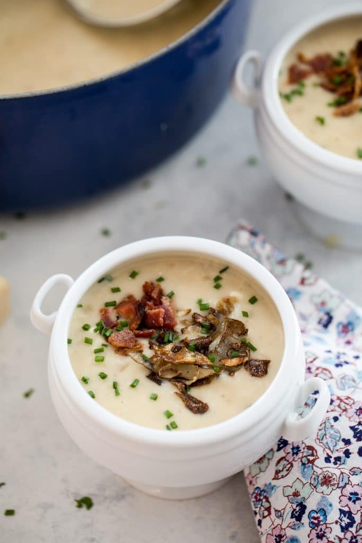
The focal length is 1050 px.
Q: distance camera the creamy soup at column 178, row 342
I need it in m.
A: 0.536
Q: distance camera the bowl rim at column 153, row 433
I need it in m.
A: 0.488
Q: distance camera pixel column 178, row 73
I need it in m.
A: 0.661
Q: distance camera pixel column 302, row 291
I need it in m.
A: 0.645
Q: distance camera pixel column 244, row 409
I need it in m.
A: 0.505
Q: distance camera pixel column 361, row 286
I need it in m.
A: 0.686
Q: how far is it the bowl rim at column 153, row 433 to pixel column 302, row 291
I need it in m.
A: 0.190
